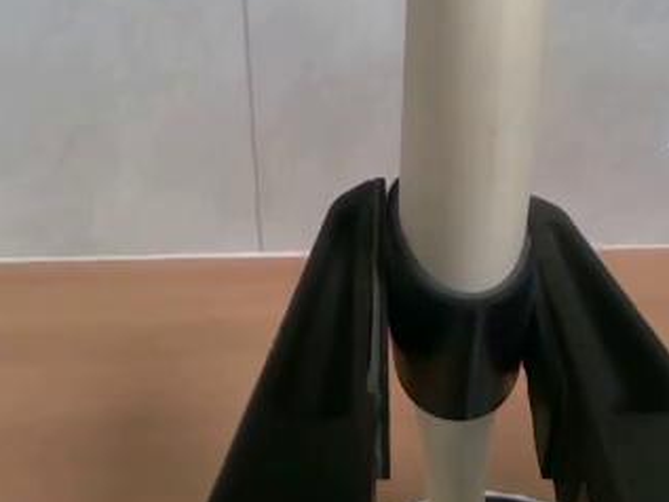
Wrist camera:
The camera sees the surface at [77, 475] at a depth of 51.4 centimeters.
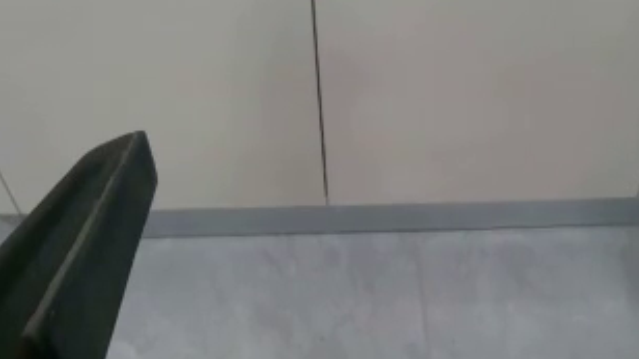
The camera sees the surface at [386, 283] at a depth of 100.6 centimeters.
